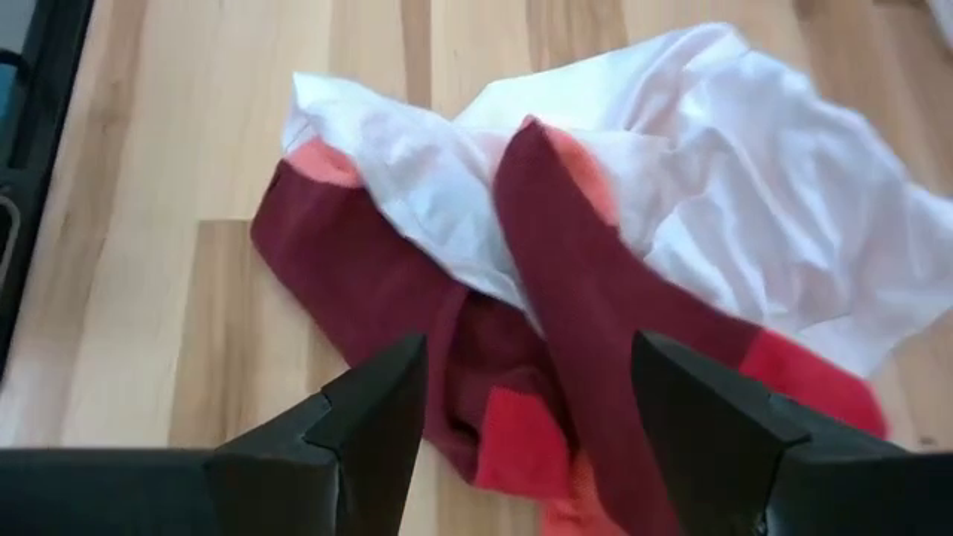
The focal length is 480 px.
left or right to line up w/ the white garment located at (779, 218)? Right!
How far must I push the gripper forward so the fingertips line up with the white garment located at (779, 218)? 4.8 centimetres more.
